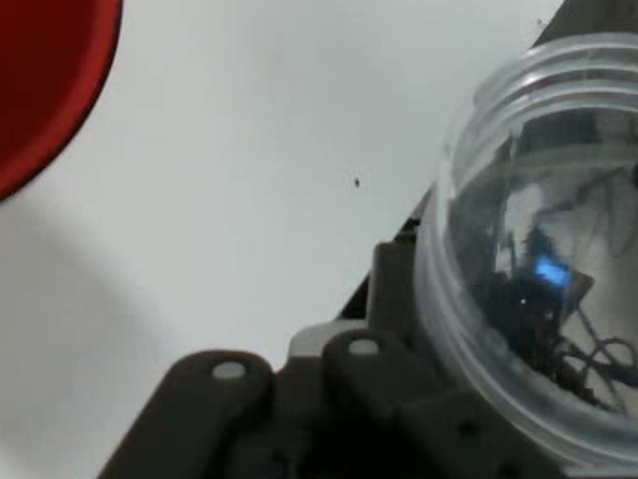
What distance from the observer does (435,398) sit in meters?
0.12

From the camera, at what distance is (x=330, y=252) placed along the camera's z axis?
0.45 metres

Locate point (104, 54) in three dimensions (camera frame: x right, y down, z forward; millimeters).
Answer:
(-60, -52, 316)

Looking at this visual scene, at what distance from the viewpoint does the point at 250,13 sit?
1.393ft

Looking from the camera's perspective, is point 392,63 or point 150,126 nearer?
point 150,126

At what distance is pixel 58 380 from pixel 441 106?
0.21 m

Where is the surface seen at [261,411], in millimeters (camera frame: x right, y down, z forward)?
(-7, 21, 139)

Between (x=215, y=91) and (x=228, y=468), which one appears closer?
(x=228, y=468)

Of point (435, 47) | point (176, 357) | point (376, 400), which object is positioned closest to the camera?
point (376, 400)

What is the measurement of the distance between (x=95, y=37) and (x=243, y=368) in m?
0.20

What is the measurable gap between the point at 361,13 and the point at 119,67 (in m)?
0.12

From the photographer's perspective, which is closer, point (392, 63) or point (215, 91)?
point (215, 91)

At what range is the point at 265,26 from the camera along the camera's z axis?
42.9 cm

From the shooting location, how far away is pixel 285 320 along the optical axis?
431 millimetres

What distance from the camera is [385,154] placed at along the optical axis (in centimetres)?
46.5

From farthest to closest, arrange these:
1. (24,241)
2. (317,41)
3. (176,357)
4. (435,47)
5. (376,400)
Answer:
(435,47) → (317,41) → (176,357) → (24,241) → (376,400)

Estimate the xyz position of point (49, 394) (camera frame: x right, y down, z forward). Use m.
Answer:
(-0.086, 0.049, 0.372)

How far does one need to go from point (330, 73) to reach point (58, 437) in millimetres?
174

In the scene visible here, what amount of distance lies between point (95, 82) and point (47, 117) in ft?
0.05

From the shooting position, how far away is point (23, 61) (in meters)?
0.33

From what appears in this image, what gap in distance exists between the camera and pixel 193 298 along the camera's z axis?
40.5cm

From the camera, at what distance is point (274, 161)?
42.9cm
